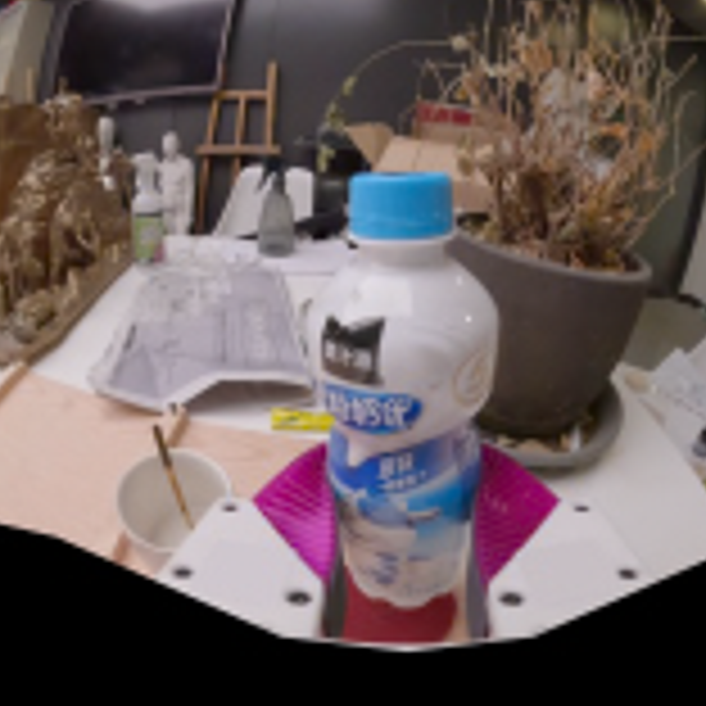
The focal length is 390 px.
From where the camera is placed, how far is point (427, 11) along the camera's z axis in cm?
164.7

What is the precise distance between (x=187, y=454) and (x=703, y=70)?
4336 millimetres

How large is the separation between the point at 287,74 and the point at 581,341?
2.32m

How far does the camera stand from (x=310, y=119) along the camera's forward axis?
2.03m

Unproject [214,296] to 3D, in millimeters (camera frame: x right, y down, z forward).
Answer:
(-229, -85, 619)

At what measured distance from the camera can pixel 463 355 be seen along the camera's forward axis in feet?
0.32

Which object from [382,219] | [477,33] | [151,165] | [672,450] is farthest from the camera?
[477,33]

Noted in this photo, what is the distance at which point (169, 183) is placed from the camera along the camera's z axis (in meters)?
1.87

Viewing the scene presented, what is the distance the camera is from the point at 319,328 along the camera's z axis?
10.6 cm

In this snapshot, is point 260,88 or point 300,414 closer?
point 300,414

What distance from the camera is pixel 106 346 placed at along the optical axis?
1.571ft

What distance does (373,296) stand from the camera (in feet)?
0.32

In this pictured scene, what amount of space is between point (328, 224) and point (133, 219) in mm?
1010

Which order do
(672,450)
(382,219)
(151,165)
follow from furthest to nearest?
(151,165), (672,450), (382,219)

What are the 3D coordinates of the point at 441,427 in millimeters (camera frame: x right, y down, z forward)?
(24, 21, 108)

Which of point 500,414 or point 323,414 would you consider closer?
point 500,414

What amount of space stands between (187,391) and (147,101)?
8.152 feet

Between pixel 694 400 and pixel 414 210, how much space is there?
1.25m

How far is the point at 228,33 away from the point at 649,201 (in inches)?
135.12

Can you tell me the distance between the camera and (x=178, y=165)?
1874 millimetres

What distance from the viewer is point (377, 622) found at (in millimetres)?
225

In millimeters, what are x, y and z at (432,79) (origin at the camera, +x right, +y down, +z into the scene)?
(422, -1592, 1880)
